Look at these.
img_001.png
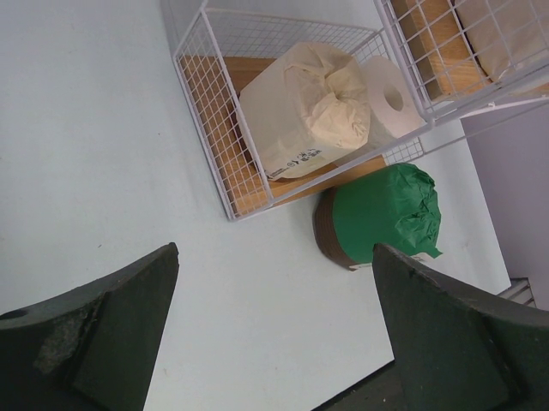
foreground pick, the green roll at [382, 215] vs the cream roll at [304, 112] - The cream roll.
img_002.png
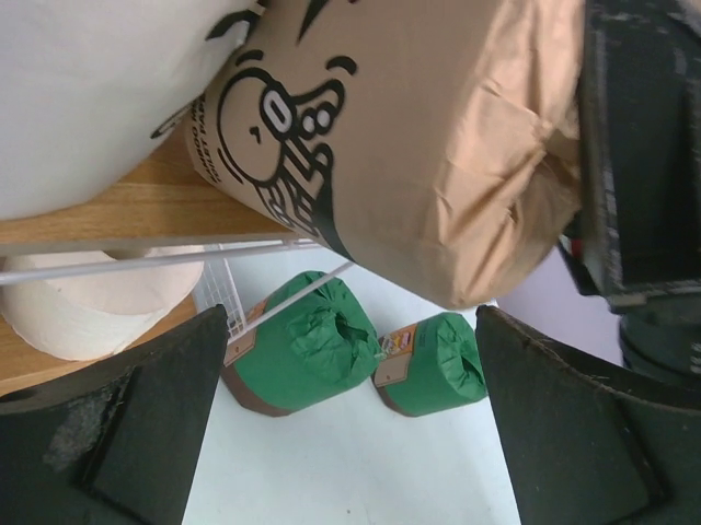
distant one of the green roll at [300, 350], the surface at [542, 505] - The green roll at [300, 350].
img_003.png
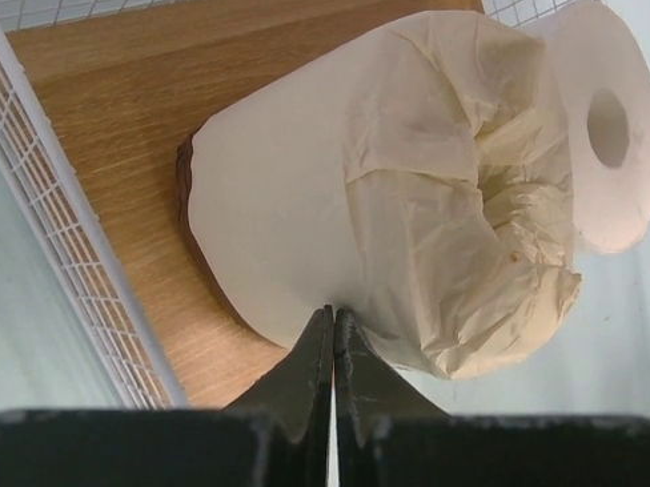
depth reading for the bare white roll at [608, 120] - 236 millimetres.
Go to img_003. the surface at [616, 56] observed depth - 233 millimetres.
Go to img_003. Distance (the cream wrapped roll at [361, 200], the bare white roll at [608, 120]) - 165 millimetres.
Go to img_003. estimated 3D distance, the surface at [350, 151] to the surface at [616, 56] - 171 millimetres.
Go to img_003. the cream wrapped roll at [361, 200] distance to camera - 133 millimetres.
